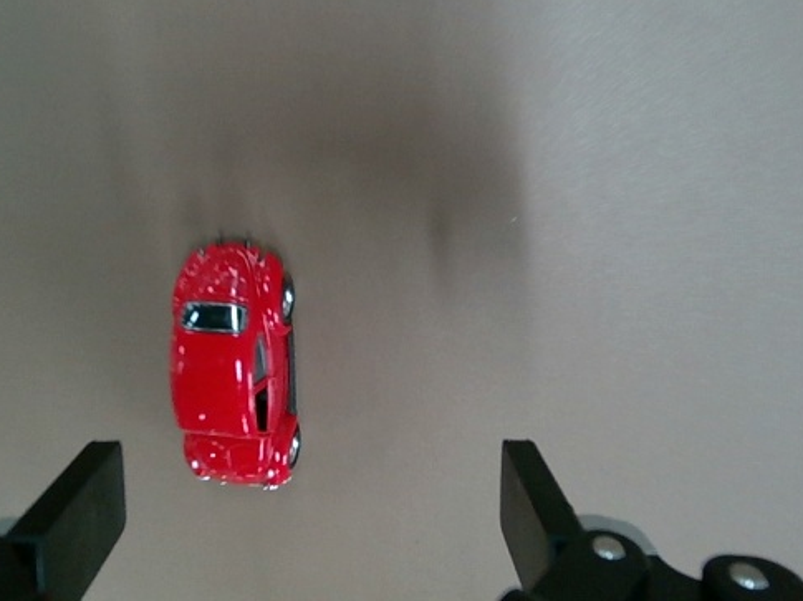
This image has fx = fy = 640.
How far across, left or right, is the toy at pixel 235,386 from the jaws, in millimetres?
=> 25 millimetres to the left
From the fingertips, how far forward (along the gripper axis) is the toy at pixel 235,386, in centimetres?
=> 2.8 centimetres
